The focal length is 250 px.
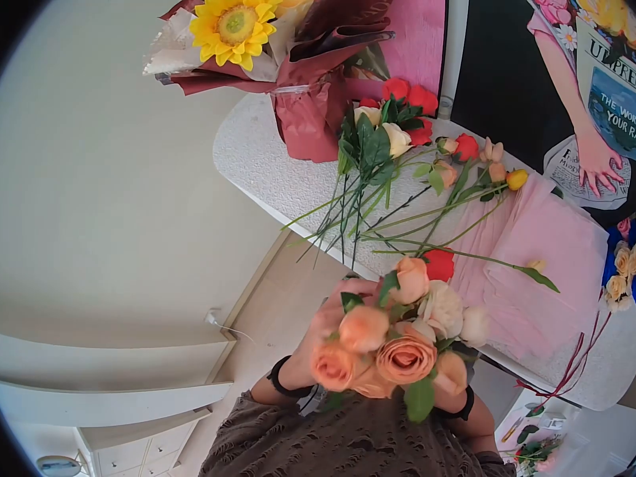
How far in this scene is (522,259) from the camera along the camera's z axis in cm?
28.2

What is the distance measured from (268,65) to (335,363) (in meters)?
0.31

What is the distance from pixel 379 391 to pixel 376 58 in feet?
1.69

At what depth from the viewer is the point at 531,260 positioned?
0.899ft

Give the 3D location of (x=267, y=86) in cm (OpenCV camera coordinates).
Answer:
(-7.4, -21.0, 28.6)

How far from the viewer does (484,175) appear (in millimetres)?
363

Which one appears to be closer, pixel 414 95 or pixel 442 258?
pixel 442 258

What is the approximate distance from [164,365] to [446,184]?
4.963 feet

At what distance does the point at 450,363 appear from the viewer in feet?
0.45

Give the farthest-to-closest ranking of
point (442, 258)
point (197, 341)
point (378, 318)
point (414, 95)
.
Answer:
point (197, 341) → point (414, 95) → point (442, 258) → point (378, 318)

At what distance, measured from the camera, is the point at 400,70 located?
37.0cm

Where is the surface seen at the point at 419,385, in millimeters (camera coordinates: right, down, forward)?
(75, 112, 149)

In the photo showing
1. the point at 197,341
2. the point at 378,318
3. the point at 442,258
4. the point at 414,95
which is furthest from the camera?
the point at 197,341

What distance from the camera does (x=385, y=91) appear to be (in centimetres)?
38.9

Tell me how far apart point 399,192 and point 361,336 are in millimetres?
344

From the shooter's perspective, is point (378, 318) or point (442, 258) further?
point (442, 258)

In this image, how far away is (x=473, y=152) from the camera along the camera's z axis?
352 millimetres

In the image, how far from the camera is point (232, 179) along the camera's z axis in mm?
540

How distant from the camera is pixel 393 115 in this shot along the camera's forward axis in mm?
388

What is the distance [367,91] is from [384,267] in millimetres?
375

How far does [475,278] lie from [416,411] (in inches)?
10.80

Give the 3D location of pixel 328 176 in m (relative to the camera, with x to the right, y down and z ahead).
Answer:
(0.019, -0.122, 0.466)
